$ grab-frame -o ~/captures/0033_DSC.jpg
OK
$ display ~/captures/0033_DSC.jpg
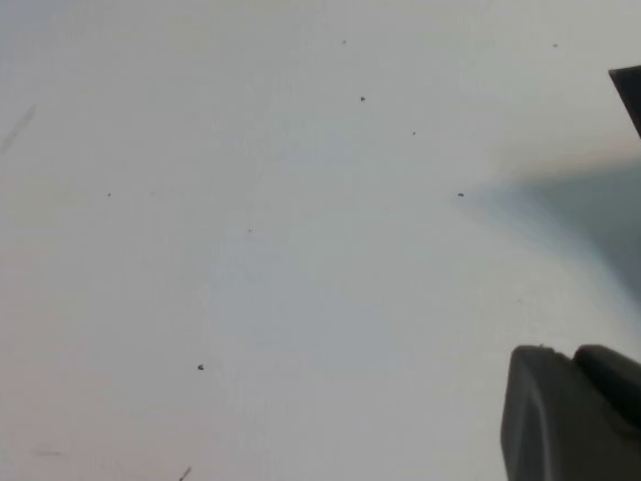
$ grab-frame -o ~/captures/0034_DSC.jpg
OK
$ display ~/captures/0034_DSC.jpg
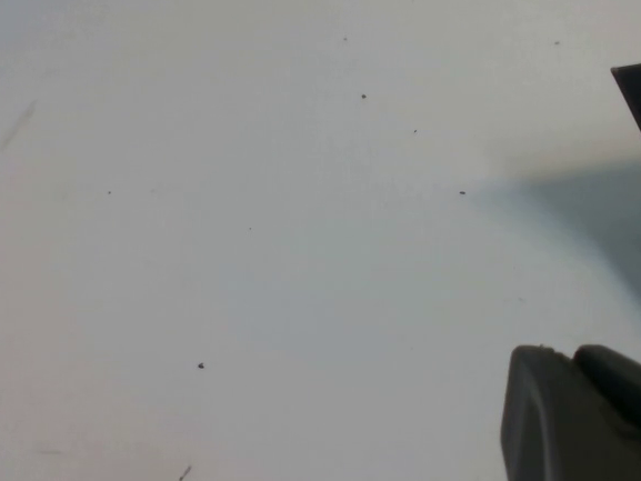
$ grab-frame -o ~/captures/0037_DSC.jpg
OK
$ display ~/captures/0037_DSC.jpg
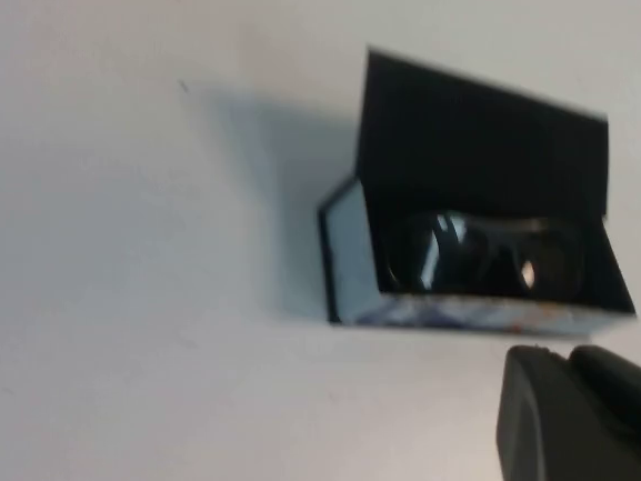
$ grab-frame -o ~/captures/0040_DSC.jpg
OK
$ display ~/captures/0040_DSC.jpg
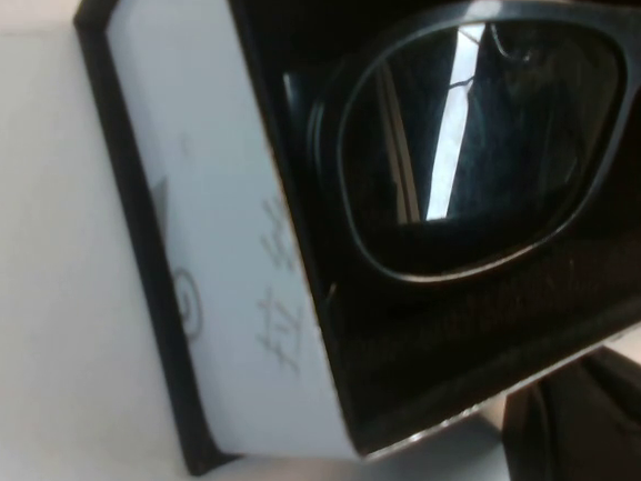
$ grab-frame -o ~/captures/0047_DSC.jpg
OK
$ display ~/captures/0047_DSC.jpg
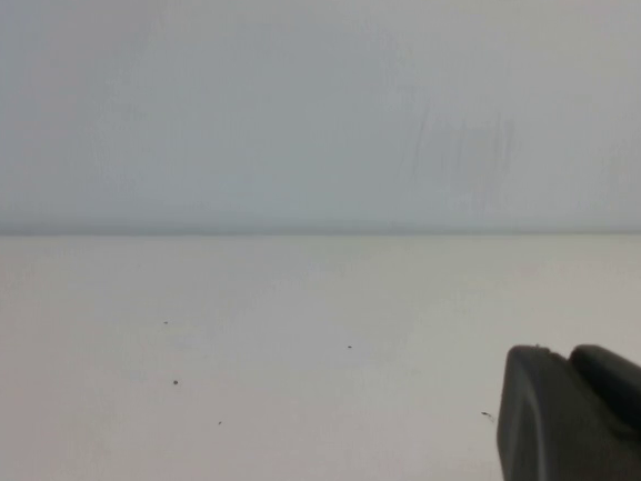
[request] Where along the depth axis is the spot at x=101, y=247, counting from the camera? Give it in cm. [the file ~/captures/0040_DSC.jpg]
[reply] 10.0
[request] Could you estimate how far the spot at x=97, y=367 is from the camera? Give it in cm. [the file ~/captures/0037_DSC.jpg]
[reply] 23.6
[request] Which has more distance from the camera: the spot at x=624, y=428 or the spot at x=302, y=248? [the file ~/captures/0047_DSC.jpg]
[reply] spot at x=302, y=248
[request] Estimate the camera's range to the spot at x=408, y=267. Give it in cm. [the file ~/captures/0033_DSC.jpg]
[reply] 30.5
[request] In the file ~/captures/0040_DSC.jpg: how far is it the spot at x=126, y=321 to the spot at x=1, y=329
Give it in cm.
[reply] 1.7
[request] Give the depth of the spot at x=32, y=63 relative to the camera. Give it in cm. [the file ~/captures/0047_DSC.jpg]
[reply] 61.9
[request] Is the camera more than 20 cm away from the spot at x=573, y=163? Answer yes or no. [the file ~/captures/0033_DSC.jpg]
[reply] yes
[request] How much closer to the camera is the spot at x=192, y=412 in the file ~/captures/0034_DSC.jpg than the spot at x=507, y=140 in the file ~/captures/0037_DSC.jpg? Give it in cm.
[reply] 6.0
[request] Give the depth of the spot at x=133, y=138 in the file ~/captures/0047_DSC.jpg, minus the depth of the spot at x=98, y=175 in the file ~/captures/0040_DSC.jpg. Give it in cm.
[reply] 55.8
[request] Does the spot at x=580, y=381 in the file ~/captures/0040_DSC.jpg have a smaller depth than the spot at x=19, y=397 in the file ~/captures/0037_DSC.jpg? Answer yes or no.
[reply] yes
